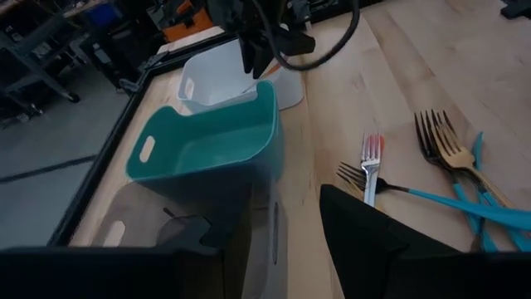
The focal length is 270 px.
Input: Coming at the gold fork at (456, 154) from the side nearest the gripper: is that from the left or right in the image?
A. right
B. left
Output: B.
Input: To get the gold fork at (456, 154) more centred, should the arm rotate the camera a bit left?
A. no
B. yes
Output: A.
